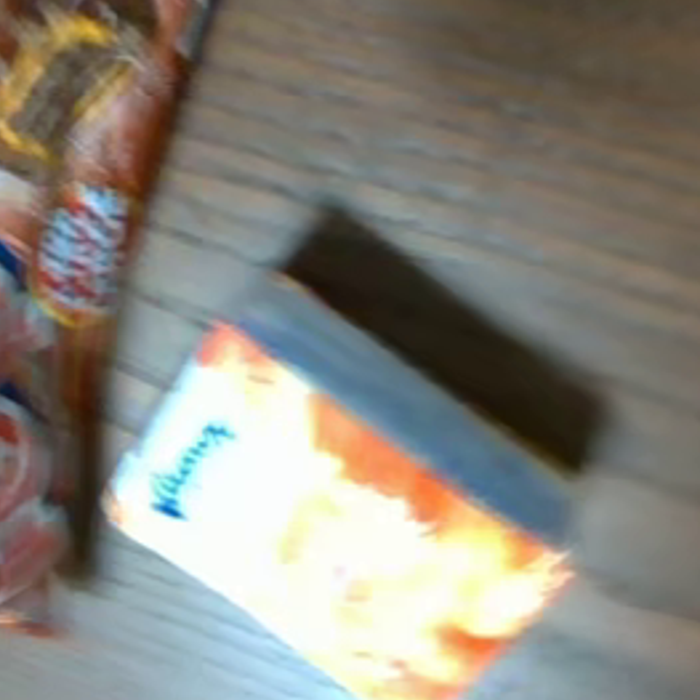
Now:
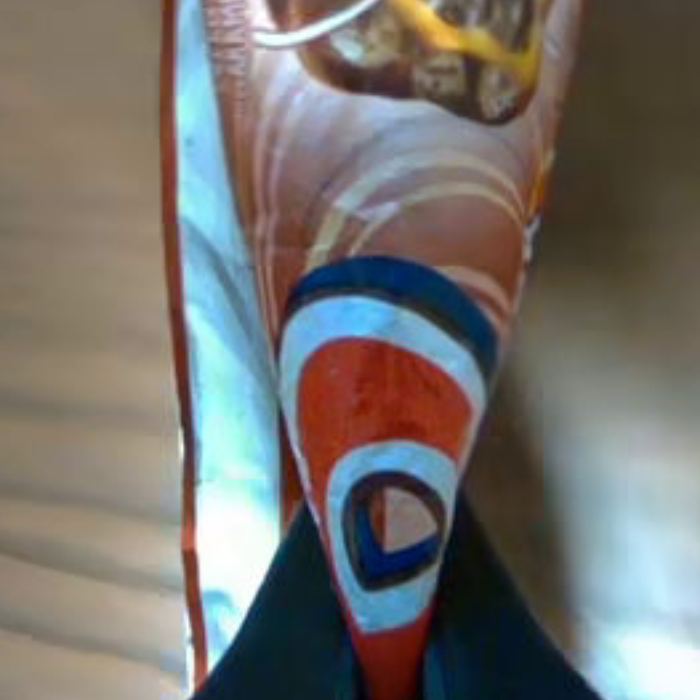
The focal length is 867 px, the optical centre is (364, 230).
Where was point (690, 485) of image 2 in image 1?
[198, 303]
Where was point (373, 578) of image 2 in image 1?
on the gripper
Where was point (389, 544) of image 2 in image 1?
moved
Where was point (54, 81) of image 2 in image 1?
out of view
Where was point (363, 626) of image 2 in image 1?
on the gripper
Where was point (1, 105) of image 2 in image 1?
out of view
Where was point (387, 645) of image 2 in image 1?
on the gripper
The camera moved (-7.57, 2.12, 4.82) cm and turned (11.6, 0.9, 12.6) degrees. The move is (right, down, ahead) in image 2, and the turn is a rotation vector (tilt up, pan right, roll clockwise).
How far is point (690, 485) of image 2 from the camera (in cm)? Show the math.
Same point in image 1: (198, 303)
Lens distortion: small
Without the rotation = (198, 303) rotated by (-11.6, -0.9, -12.6) degrees = (217, 523)
Disparity in x = 217 − 690 = -473 px
Pixels from centre = 217 − 364 = -147 px
Depth = (focal length × move right − pixels from centre × move ahead) / disparity = (867 × (-7.57) − (-147) × 4.82) / (-473) = (-6563.19 − (-708.54)) / (-473) = -5854.65 / (-473) = 12.4 cm
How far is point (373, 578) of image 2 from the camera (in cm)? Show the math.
Same point in image 1: it moves with the camera, so can't triangulate
Depth by eye ≈ 6.8 cm
